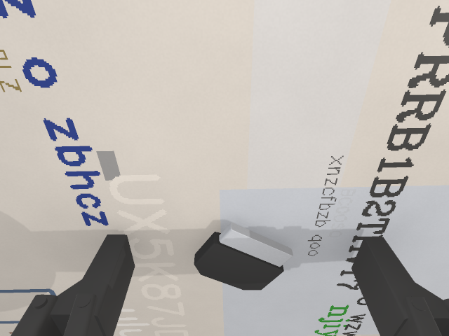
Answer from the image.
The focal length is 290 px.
Input: How far does the camera sit from the point at 127,302, in centimeters? Round it.
Output: 17
Input: How far does the camera sit from the point at 407,213, in centimeters? Round it.
Output: 13
Input: How far does the camera sit from the point at 444,233, in centimeters? Round it.
Output: 14
Input: How far does the camera sit from the plug at 241,258, in centimeters? Round it.
Output: 13
